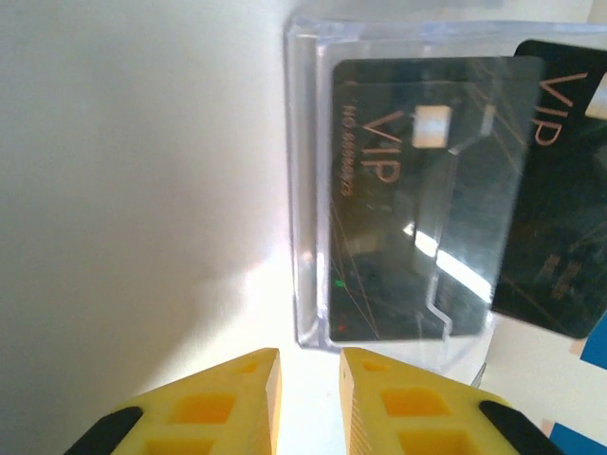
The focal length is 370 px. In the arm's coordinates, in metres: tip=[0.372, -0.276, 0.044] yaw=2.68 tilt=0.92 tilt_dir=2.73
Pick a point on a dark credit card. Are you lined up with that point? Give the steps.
Dark credit card: pixel (553, 280)
Going straight down, the gripper lands at: (239, 326)
Offset right in the picture ≈ 0.072 m
Offset up in the picture ≈ 0.005 m
Picture right, in the arm's axes = (cos(yaw), sin(yaw)) = (cos(2.68), sin(2.68)) = (-0.895, 0.445)
Picture up, in the arm's axes = (-sin(yaw), cos(yaw)) = (-0.445, -0.895)
Move = offset right · picture right + offset up · picture up = 0.072 · (-0.895, 0.445) + 0.005 · (-0.445, -0.895) = (-0.067, 0.028) m
Target = tip + move = (0.372, -0.276) + (-0.067, 0.028) = (0.305, -0.248) m
Distance to move = √((-0.067)² + 0.028²) = 0.073 m
Lined up (within 0.02 m)? 0.073 ≥ 0.02, so no
